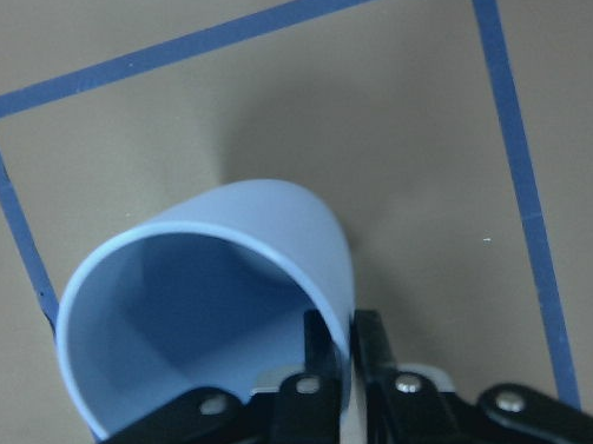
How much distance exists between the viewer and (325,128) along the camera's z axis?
25.4 cm

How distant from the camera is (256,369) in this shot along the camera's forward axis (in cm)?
20.6

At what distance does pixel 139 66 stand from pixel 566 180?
8.00 inches

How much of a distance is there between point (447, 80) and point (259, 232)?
0.457 feet

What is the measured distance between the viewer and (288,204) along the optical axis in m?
0.208

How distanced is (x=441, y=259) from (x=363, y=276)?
1.50 inches

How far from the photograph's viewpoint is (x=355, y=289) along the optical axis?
0.272 metres

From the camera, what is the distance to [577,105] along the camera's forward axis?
24.2cm

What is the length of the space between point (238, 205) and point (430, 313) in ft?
0.437

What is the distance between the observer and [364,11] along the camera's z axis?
9.45 inches

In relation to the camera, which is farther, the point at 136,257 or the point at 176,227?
the point at 136,257

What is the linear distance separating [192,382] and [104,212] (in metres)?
0.115

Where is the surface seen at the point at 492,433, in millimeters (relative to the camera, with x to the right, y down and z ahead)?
(37, 40, 104)

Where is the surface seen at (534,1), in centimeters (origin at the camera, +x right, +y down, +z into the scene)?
(10.2, -9.5, 23.3)

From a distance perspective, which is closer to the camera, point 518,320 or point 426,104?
point 426,104

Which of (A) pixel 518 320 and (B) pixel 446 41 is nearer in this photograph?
(B) pixel 446 41

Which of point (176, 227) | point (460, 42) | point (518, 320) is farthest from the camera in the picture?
point (518, 320)

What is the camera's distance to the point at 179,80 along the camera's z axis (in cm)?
25.4

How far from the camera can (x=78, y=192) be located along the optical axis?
27.2 centimetres

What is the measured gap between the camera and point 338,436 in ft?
0.322

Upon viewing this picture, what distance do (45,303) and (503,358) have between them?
0.235 meters

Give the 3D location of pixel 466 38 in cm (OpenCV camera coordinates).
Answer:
(7.4, -8.1, 23.9)

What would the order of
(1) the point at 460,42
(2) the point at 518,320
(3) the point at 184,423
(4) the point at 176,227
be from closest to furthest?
(3) the point at 184,423 → (4) the point at 176,227 → (1) the point at 460,42 → (2) the point at 518,320
